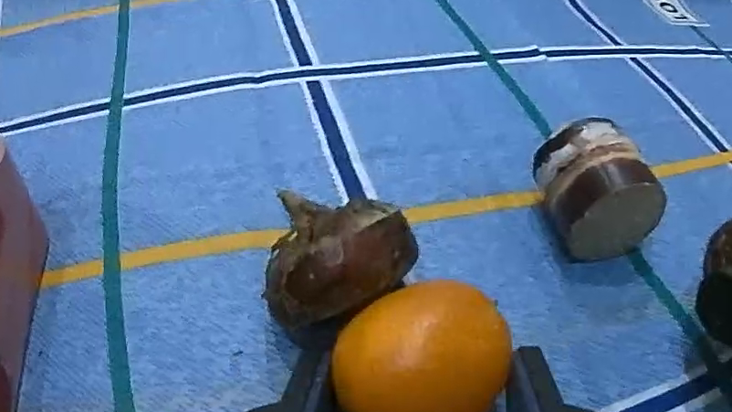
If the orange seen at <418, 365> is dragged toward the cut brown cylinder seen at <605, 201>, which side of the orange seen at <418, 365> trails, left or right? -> left
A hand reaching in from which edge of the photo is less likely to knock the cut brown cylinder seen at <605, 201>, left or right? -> left
